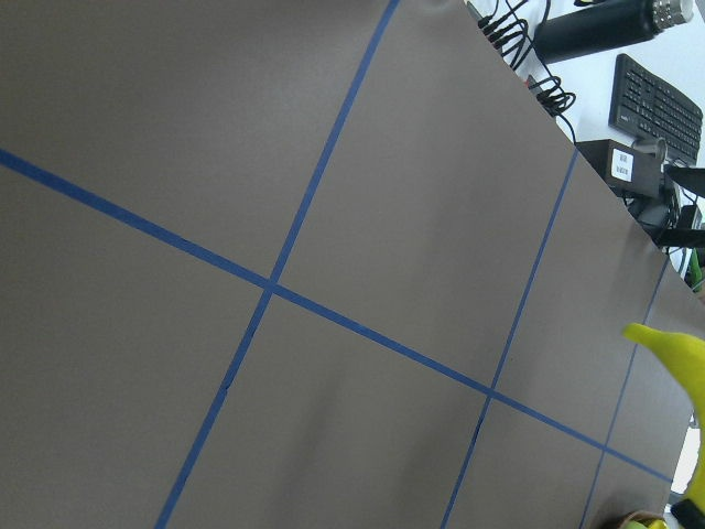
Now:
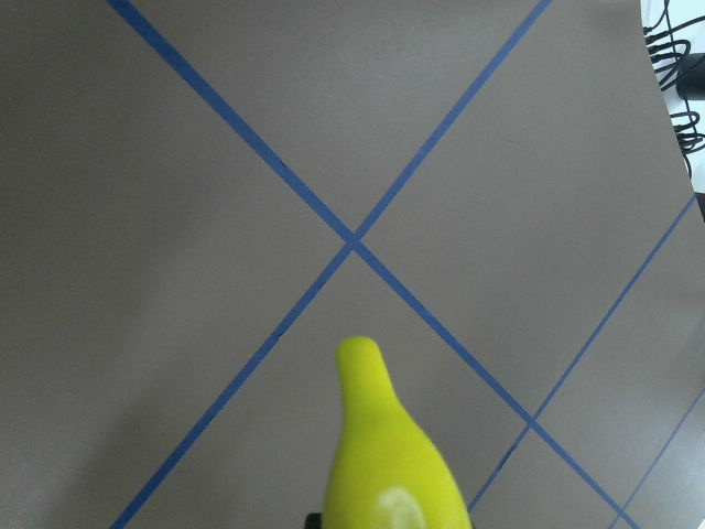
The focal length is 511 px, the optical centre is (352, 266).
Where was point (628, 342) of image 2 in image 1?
[555, 293]
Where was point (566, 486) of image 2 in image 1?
[542, 437]
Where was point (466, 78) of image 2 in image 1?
[328, 117]
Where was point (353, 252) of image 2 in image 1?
[273, 295]
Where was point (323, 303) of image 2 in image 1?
[259, 347]
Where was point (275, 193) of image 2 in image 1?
[185, 267]
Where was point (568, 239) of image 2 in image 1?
[469, 223]
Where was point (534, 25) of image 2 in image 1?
[375, 54]
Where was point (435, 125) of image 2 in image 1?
[313, 164]
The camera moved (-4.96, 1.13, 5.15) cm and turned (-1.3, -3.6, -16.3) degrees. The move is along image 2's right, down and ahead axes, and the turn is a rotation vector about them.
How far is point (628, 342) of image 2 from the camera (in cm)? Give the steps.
In image 1: (555, 293)
Lens distortion: small
With the camera's turn undone = (555, 293) rotated by (1.3, 3.6, 16.3) degrees = (578, 344)
Parallax in x = 578 - 628 = -50 px
Pixels from centre = 578 - 352 = 226 px
Depth = (focal length * move right - pixels from centre * move ahead) / parallax = (511 * (-4.96) - 226 * 5.15) / (-50) = (-2534.56 - 1163.9) / (-50) = -3698.46 / (-50) = 74.0 cm
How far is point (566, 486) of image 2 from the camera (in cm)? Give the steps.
In image 1: (542, 437)
Lens distortion: small
With the camera's turn undone = (542, 437) rotated by (1.3, 3.6, 16.3) degrees = (522, 480)
Parallax in x = 522 - 566 = -44 px
Pixels from centre = 522 - 352 = 170 px
Depth = (focal length * move right - pixels from centre * move ahead) / parallax = (511 * (-4.96) - 170 * 5.15) / (-44) = (-2534.56 - 875.5) / (-44) = -3410.06 / (-44) = 77.5 cm
